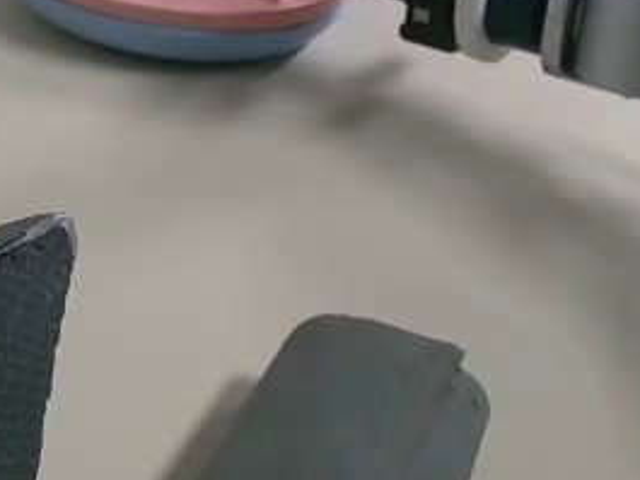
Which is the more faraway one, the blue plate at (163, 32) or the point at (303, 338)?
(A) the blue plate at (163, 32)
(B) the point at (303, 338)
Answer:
A
